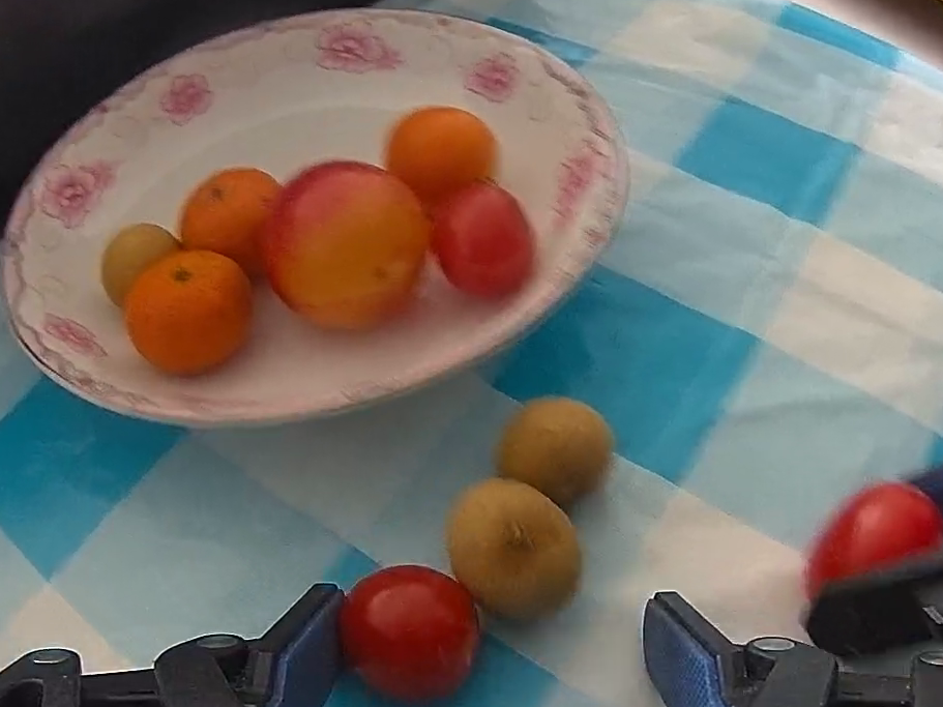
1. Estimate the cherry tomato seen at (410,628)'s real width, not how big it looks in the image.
26 mm
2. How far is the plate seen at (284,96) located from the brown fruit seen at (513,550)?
194 mm
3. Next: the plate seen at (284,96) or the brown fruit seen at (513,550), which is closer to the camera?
the brown fruit
